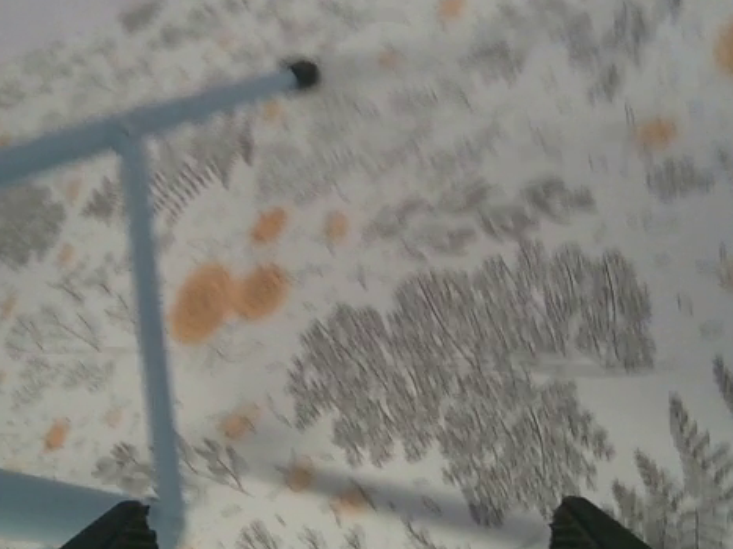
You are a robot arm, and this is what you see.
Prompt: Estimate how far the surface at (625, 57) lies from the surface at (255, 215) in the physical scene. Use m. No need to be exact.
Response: ~0.19 m

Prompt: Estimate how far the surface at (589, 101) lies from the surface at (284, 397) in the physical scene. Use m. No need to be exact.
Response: ~0.18 m

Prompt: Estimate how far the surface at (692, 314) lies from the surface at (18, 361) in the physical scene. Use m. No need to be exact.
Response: ~0.40 m

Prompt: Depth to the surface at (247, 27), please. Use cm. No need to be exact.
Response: ~45 cm

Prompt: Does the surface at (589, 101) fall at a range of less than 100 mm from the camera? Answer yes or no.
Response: No

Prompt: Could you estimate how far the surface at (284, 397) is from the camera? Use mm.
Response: ~300 mm

